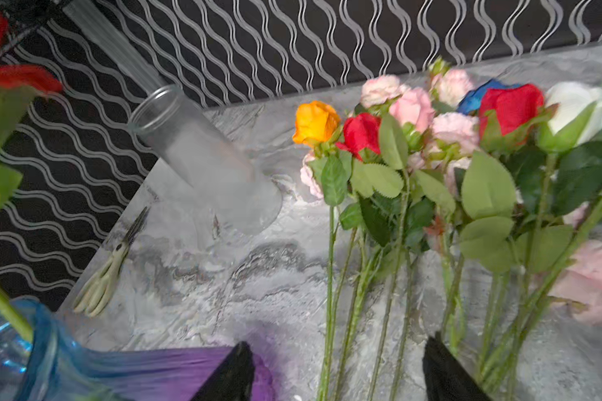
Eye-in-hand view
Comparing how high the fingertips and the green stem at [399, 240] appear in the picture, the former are lower.
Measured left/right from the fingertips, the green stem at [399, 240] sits 6.6 centimetres to the right.
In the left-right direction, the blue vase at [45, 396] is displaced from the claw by 14.4 centimetres to the left.
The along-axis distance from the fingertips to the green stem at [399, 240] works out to 17.2 centimetres.
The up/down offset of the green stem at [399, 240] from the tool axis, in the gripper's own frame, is 7.6 centimetres down.
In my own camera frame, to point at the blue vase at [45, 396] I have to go down.
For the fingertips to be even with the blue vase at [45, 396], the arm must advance 2.1 centimetres.
